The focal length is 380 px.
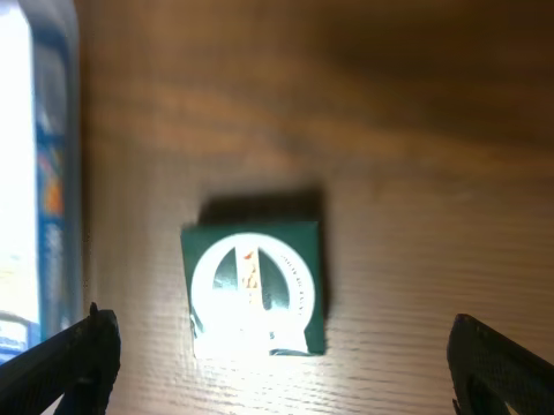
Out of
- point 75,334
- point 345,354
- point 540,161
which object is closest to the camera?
point 75,334

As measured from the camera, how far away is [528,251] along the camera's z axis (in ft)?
0.588

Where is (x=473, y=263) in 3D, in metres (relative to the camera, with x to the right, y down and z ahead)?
(0.098, 0.028, 0.183)

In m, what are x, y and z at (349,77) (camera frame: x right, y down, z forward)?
(0.035, -0.062, 0.178)

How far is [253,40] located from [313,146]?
0.194 ft

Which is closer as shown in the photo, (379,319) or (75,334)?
(75,334)

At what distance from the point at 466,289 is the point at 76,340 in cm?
17.4

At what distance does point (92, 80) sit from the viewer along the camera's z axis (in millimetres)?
194

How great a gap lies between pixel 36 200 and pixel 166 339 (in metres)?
0.100

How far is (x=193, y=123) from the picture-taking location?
7.50 inches

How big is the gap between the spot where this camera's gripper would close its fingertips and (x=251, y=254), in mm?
77

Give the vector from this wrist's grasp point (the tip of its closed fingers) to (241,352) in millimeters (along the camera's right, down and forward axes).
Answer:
(-18, 34, 82)

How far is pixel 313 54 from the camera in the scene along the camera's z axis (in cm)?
17.9

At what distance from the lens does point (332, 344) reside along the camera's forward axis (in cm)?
19.8

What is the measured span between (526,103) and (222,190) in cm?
15.1

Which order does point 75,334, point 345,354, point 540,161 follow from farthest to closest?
point 345,354 → point 540,161 → point 75,334

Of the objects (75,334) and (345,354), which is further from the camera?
(345,354)

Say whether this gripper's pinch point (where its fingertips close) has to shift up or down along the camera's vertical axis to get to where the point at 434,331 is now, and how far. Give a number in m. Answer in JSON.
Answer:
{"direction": "down", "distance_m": 0.029}

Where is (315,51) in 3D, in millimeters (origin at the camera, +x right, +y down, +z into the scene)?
(19, -75, 178)

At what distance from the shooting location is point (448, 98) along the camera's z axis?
17.4cm

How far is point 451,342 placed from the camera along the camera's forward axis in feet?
0.308

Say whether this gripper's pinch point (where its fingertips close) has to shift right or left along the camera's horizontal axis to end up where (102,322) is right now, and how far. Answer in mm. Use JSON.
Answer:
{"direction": "left", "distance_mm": 43}

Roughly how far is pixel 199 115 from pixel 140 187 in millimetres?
49

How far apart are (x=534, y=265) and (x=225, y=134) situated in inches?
6.53

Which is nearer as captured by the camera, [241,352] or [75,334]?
[75,334]

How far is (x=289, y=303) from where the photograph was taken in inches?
6.71

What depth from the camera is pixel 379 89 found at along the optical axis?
0.177 m
